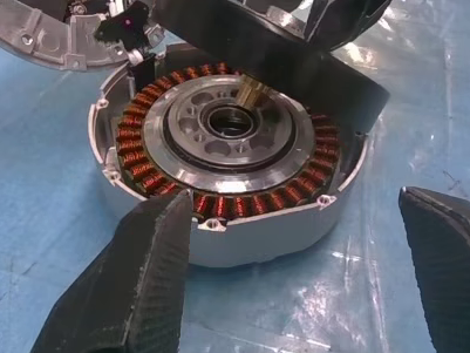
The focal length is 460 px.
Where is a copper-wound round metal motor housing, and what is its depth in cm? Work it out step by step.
Pixel: (267, 171)
Endpoints: (93, 104), (331, 226)
Apparent span = √((331 - 93)² + (226 - 104)²) = 267 px
Physical span ≈ 8.7 cm
Depth = focal length × physical span / apparent span = 460 × 8.7 / 267 = 15.0 cm
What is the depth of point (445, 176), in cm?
17.9
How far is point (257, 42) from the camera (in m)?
0.116
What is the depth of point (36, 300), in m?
0.136
